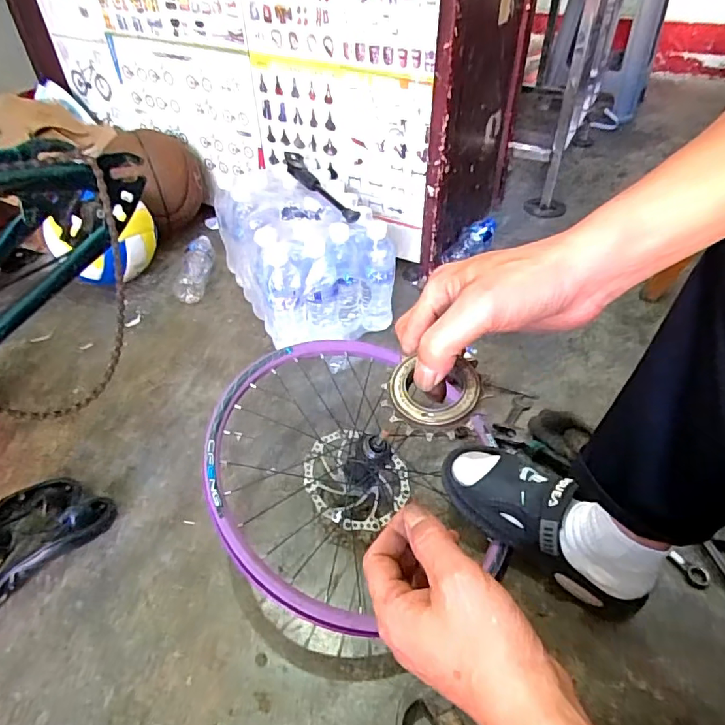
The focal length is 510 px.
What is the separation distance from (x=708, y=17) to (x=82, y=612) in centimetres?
265.0

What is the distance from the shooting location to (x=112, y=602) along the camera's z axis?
629 millimetres

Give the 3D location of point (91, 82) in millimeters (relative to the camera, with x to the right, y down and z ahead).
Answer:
(-675, -696, 1264)

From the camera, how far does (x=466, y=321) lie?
28.9 centimetres

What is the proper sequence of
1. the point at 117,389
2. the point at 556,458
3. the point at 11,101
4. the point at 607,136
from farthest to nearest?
1. the point at 607,136
2. the point at 11,101
3. the point at 117,389
4. the point at 556,458

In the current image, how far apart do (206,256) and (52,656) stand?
31.31 inches

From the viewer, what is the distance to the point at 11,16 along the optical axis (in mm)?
1223

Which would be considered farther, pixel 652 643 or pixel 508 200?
pixel 508 200

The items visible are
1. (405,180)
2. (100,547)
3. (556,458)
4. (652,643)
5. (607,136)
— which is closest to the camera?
(652,643)

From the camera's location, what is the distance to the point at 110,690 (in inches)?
22.16

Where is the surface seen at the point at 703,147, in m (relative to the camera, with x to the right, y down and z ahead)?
(0.190, -0.120, 0.282)

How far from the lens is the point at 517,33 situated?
1.05 metres

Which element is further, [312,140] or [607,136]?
[607,136]

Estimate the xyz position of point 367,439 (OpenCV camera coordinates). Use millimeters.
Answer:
(6, 100, 656)

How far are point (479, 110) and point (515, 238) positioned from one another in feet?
1.19

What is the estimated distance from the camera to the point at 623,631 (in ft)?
1.95

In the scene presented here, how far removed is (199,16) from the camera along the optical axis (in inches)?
39.75

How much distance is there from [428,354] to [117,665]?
552 mm

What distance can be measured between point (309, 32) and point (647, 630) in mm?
1062

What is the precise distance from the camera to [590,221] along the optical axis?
0.970 feet

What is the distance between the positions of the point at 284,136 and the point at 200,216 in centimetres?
37.5

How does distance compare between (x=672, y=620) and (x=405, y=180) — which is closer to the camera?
(x=672, y=620)

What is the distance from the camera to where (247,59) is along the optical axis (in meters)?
1.02
